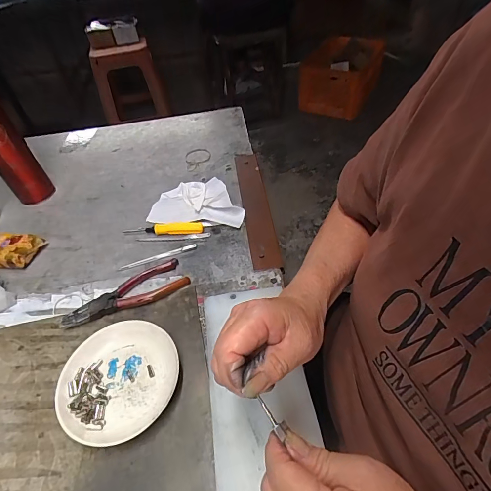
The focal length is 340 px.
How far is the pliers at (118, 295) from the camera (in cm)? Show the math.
Edges: (60, 323), (178, 264)
True size across the line of sight ≈ 16.3 cm
Size in the image = √((178 − 60)² + (323 − 264)²) = 132 px
Depth = focal length × true size ÷ size in the image = 340 × 16.3 ÷ 132 = 42.0 cm
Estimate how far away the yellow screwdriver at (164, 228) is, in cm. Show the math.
Edges: (123, 231), (204, 228)
True size across the line of sight ≈ 11.9 cm
Size in the image = √((204 − 123)² + (231 − 228)²) = 81 px
Depth = focal length × true size ÷ size in the image = 340 × 11.9 ÷ 81 = 50.0 cm
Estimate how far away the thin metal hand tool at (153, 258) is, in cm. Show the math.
Edges: (119, 270), (197, 245)
True size across the line of sight ≈ 11.2 cm
Size in the image = √((197 − 119)² + (270 − 245)²) = 82 px
Depth = focal length × true size ÷ size in the image = 340 × 11.2 ÷ 82 = 46.4 cm
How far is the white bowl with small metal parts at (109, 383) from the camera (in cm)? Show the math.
Edges: (118, 322), (118, 444)
True size across the line of sight ≈ 12.4 cm
Size in the image = 444 − 322 = 122 px
Depth = focal length × true size ÷ size in the image = 340 × 12.4 ÷ 122 = 34.6 cm
